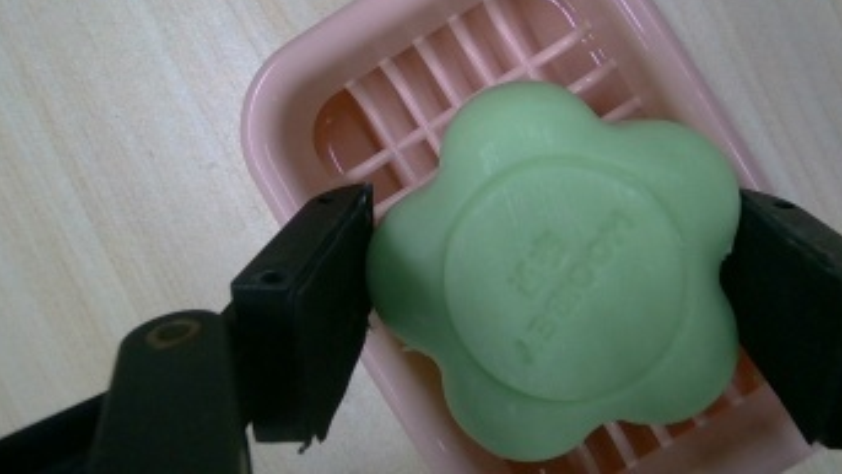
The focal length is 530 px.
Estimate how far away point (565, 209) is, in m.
0.08
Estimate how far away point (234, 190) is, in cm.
13.8
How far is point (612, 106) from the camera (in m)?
0.11
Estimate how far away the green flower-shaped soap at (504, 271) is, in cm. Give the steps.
Actual size ≈ 4.9 cm
Edges: (369, 269), (717, 275)
Size in pixels = √((717 − 369)² + (275 − 269)²) = 348 px
Distance = focal length × actual size ÷ size in pixels = 530 × 4.9 ÷ 348 = 7.5 cm
